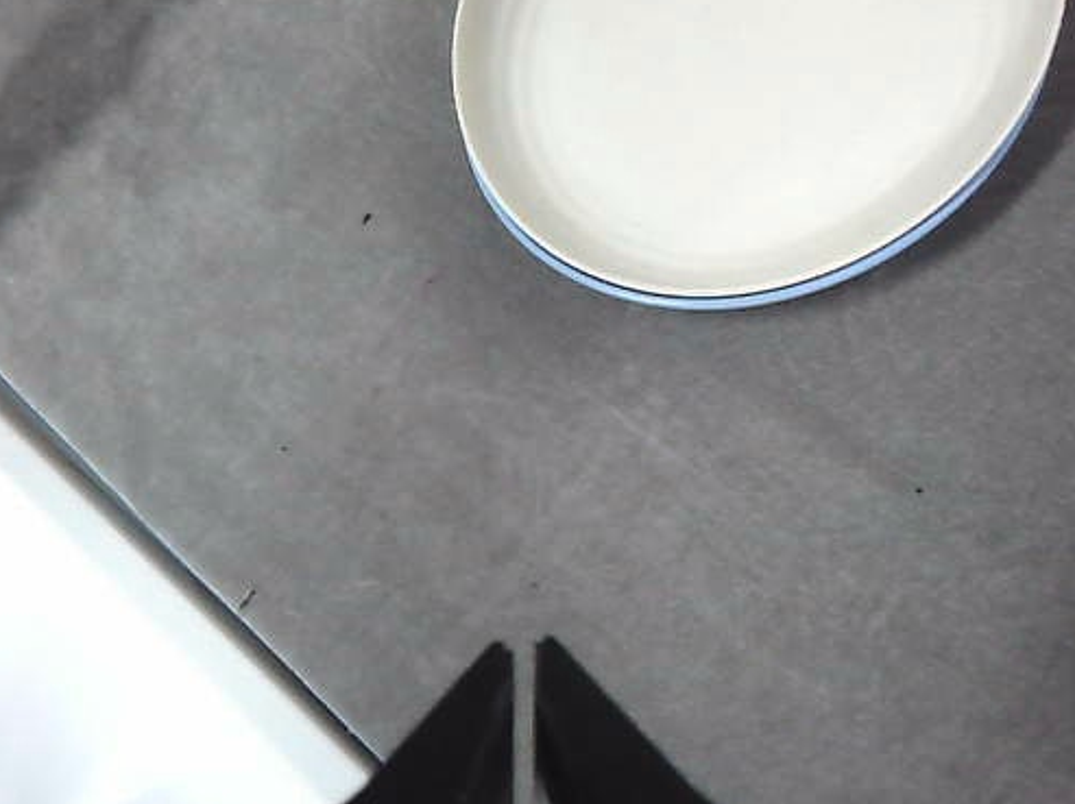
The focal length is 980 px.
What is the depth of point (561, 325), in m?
0.361
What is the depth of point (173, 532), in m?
0.392
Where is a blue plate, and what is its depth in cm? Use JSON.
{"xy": [796, 288], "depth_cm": 31.4}
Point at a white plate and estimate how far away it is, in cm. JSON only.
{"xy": [764, 94], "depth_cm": 34.7}
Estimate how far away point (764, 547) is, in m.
0.316
